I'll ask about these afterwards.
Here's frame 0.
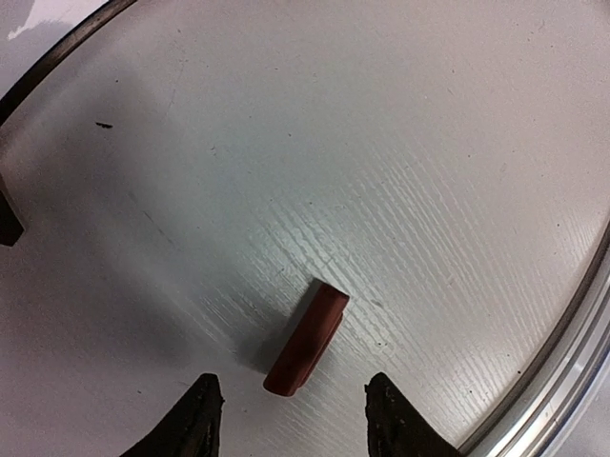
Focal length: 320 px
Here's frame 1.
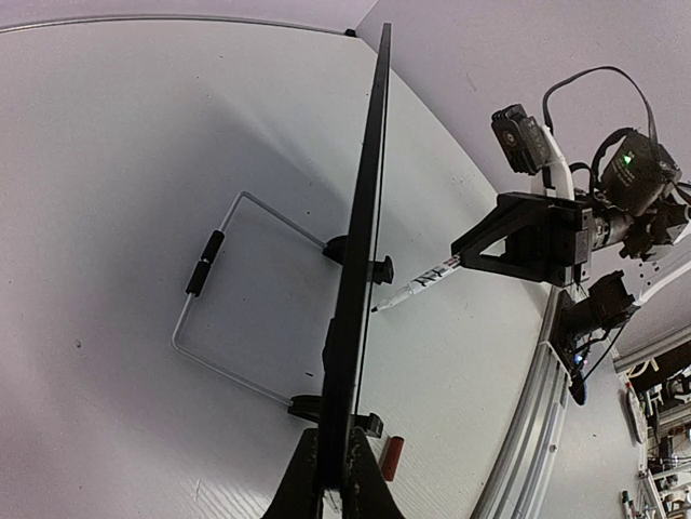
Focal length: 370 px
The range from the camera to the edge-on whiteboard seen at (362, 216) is 92 millimetres.
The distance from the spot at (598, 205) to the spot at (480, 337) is 228 millimetres.
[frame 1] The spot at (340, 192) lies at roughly 413 millimetres from the camera.
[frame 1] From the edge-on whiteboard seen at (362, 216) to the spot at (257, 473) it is 207 millimetres.
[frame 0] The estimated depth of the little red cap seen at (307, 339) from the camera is 107 millimetres.
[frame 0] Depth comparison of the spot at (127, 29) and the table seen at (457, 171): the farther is the table seen at (457, 171).
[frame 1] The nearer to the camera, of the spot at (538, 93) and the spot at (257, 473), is the spot at (257, 473).
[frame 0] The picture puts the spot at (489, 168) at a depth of 131 millimetres.
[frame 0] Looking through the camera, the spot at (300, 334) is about 108 millimetres away.
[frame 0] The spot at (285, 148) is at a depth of 109 millimetres.
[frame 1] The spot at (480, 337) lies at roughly 435 millimetres from the camera.
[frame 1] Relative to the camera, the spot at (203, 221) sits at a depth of 291 millimetres.
